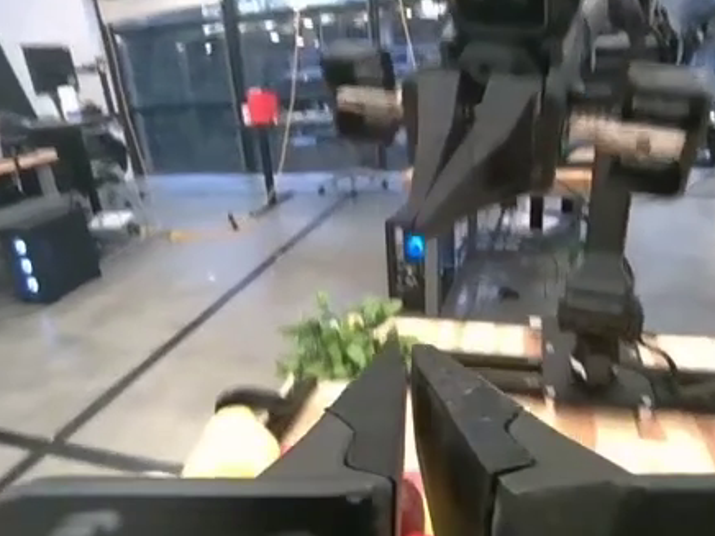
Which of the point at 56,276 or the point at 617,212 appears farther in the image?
the point at 56,276

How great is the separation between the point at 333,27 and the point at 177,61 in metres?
1.532

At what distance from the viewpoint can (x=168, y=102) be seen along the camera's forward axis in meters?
5.107

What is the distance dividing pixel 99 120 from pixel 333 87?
4.225 m

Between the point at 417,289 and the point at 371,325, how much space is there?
6.371 feet

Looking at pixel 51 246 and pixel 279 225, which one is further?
pixel 279 225

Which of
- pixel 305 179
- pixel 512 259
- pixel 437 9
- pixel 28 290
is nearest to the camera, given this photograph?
pixel 512 259

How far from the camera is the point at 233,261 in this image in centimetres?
364.9

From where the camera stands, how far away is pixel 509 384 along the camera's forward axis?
26.81 inches

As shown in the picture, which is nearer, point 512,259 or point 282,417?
point 282,417

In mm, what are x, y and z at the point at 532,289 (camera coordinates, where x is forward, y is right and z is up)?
(2540, 837, -103)

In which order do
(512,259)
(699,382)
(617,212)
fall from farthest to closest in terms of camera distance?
(512,259)
(699,382)
(617,212)

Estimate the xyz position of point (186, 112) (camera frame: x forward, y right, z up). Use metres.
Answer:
(5.095, -1.638, 1.488)

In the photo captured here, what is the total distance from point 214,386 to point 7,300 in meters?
1.959

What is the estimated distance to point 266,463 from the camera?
1.536 feet

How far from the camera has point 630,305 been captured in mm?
593

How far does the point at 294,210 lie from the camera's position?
4.639 m

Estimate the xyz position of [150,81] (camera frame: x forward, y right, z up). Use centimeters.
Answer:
(506.8, -197.4, 177.8)

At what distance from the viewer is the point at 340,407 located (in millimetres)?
76

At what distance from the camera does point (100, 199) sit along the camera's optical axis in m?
4.401

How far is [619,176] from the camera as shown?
0.243 metres

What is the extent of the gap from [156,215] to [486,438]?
16.825 feet

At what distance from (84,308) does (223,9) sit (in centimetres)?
296.6
